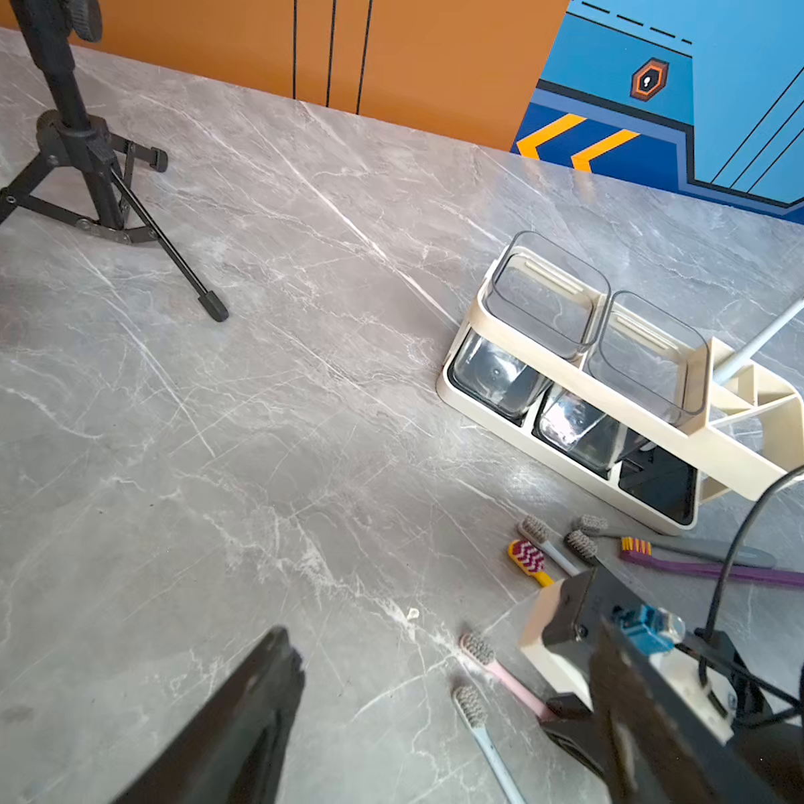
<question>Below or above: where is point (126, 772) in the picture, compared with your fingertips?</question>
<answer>Below.</answer>
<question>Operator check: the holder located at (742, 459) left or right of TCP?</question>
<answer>Right.</answer>
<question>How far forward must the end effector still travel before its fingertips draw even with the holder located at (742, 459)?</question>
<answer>Approximately 16.5 centimeters.</answer>
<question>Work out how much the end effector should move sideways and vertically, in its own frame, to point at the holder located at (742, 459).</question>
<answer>Right 18.0 centimeters; down 6.9 centimeters.</answer>
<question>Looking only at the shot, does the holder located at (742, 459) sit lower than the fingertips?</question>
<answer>No.</answer>
